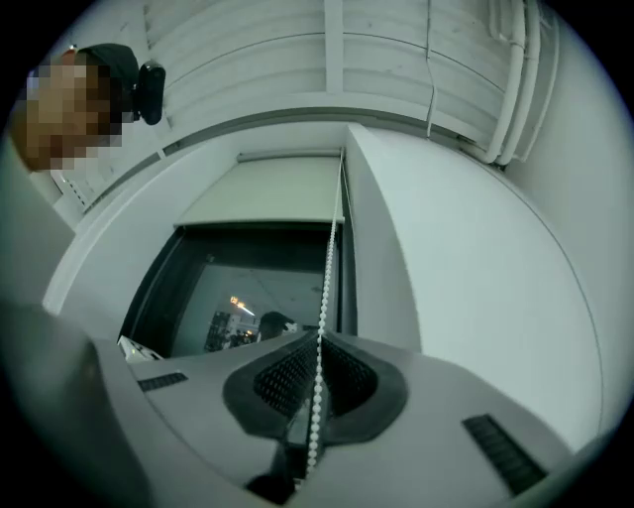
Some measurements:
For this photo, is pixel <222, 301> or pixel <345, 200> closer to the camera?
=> pixel <222, 301>
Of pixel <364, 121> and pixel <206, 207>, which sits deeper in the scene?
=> pixel <364, 121>
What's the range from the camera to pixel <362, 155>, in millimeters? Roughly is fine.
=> about 346 mm
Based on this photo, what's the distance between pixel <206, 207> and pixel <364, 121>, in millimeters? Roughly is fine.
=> about 1324 mm
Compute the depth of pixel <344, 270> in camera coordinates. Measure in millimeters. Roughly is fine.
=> about 397 mm
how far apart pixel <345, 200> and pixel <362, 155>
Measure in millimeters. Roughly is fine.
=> about 243 mm
